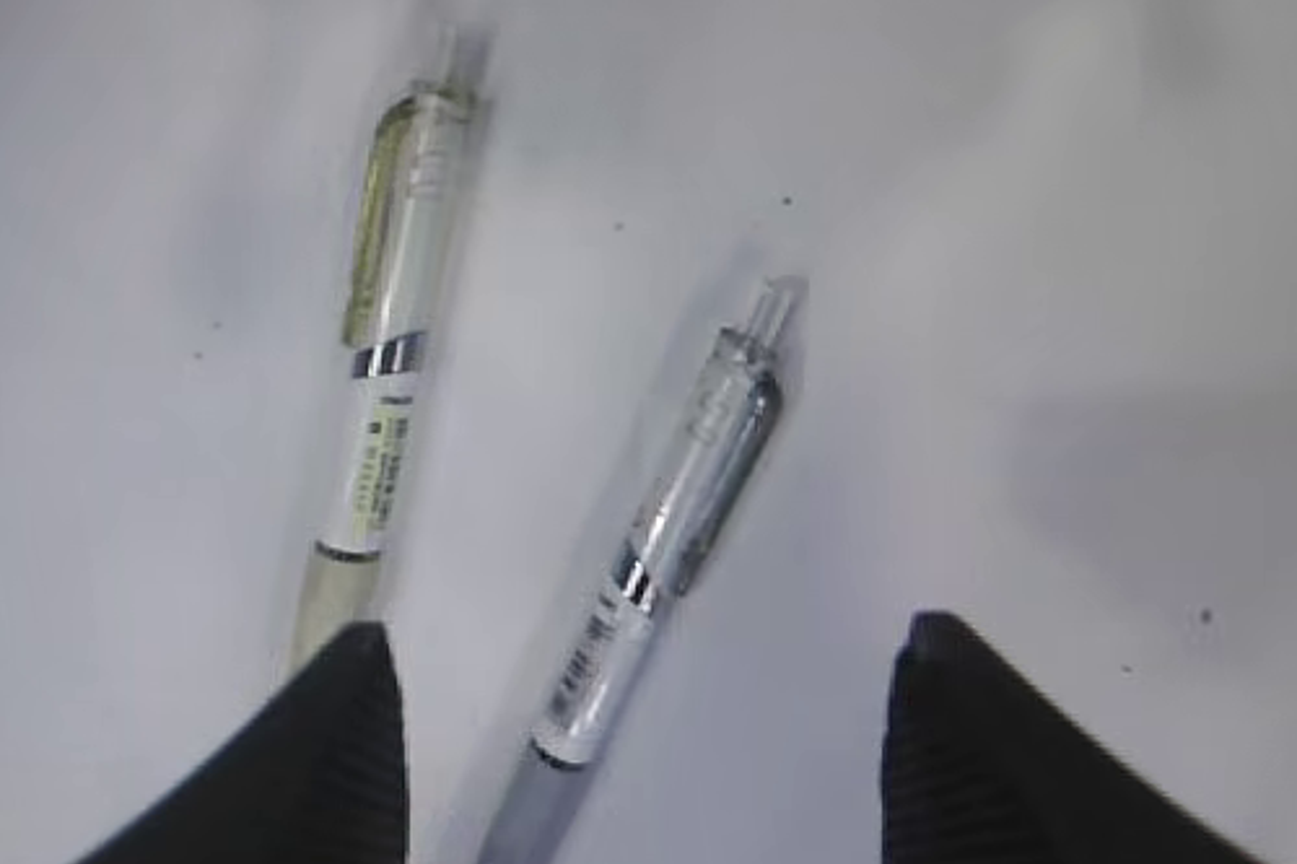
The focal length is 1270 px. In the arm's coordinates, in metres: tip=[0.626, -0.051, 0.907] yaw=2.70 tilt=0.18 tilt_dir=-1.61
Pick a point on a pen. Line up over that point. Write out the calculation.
Pen: at (732, 411)
Going straight down, the gripper lands at: (665, 369)
Offset right in the image ~ 0.012 m
Offset up in the image ~ -0.006 m
Image right, in the arm's axes = (cos(yaw), sin(yaw)) = (cos(2.70), sin(2.70)) = (-0.904, 0.427)
Image up, in the arm's axes = (-sin(yaw), cos(yaw)) = (-0.427, -0.904)
Move = offset right * image right + offset up * image up = 0.012 * (-0.904, 0.427) + (-0.006) * (-0.427, -0.904) = (-0.008, 0.011) m
New position = tip + move = (0.626, -0.051) + (-0.008, 0.011) = (0.618, -0.040) m
Distance to move = sqrt((-0.008)**2 + 0.011**2) = 0.014 m
Already lined up (within 0.02 m)? 0.014 < 0.02, so yes
